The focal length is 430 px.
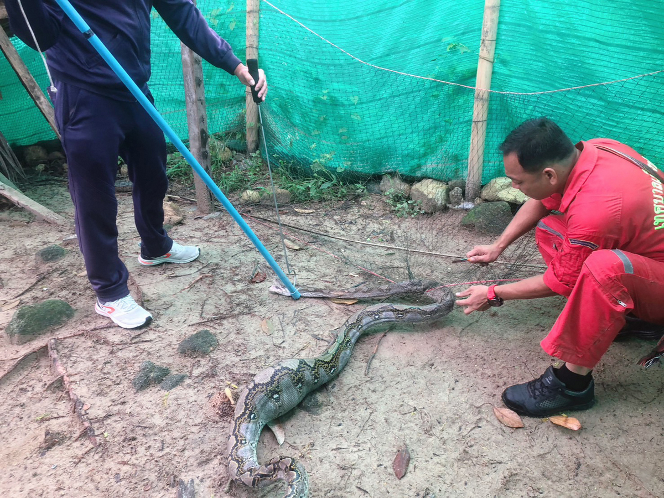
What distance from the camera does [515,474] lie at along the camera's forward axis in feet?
7.50

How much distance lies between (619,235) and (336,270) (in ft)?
7.97

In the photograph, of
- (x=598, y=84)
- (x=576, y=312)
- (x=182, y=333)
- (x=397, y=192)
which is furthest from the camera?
(x=397, y=192)

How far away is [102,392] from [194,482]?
95 centimetres

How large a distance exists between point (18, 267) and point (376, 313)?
3411 millimetres

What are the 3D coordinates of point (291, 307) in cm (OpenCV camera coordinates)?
(-34, 49, 362)

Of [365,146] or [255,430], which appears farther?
[365,146]

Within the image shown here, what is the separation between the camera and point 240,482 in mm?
2211

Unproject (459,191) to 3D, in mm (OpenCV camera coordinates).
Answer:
(1518, -688, 5098)

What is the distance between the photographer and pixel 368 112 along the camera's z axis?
5.26 metres

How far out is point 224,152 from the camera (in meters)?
6.18

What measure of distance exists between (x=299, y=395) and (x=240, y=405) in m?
0.37

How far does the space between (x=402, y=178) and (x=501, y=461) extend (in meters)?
3.74

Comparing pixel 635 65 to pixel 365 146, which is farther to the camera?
pixel 365 146

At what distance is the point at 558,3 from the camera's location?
4.04 meters

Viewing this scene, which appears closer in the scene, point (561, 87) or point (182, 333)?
point (182, 333)

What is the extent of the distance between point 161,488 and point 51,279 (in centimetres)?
259

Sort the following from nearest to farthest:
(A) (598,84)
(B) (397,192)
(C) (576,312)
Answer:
1. (C) (576,312)
2. (A) (598,84)
3. (B) (397,192)

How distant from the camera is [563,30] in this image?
13.3 feet

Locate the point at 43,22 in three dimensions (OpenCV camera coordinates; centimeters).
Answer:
(-166, -130, 246)

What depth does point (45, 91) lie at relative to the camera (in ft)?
19.3

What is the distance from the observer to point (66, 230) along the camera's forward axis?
4.76 metres

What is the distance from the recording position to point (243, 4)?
5531mm
